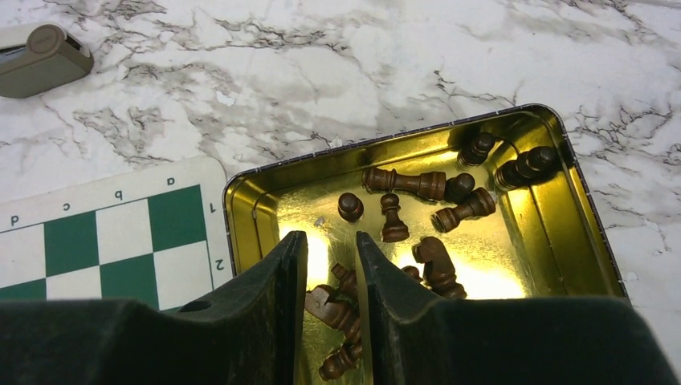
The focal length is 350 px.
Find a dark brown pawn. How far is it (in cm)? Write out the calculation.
Position in the image: (396, 230)
Edges: (390, 193), (396, 241)
Span in the image = √((396 - 390)² + (241 - 193)²) = 48 px
Actual span ≈ 2.9 cm
Distance from the camera = focal length × actual span / span in the image = 350 × 2.9 / 48 = 21.1 cm
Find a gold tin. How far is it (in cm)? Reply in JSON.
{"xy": [528, 252], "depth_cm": 20.4}
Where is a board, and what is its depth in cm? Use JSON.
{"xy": [119, 236], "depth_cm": 22.8}
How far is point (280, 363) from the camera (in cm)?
8.8
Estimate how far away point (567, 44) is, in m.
0.230
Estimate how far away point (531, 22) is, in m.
0.235
